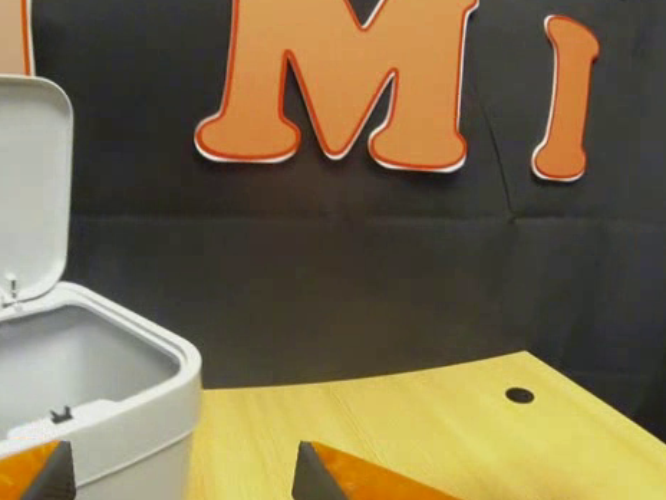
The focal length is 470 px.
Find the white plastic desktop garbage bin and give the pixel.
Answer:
[13,438]

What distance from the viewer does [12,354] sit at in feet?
1.062

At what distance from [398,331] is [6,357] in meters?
0.531

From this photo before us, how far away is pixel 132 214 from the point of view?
0.484m

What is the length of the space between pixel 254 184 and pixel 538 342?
0.669 meters

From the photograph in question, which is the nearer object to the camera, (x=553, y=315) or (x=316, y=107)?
(x=316, y=107)

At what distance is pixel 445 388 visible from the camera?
2.249ft

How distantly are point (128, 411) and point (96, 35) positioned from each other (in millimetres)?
433

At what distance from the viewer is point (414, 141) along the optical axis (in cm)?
57.7

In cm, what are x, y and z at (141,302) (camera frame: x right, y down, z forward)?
(-23.4, 7.6, 52.9)

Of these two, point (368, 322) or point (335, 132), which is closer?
point (335, 132)

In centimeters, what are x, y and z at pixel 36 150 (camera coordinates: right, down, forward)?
(-23.1, -9.2, 30.1)

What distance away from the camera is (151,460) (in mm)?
236

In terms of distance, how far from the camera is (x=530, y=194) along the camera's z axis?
693 millimetres

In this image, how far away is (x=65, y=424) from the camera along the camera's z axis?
18.1 centimetres

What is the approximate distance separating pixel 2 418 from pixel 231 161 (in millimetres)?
401

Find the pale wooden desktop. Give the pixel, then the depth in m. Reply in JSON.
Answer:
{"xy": [526, 450], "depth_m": 0.535}

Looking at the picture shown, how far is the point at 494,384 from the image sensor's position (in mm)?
702
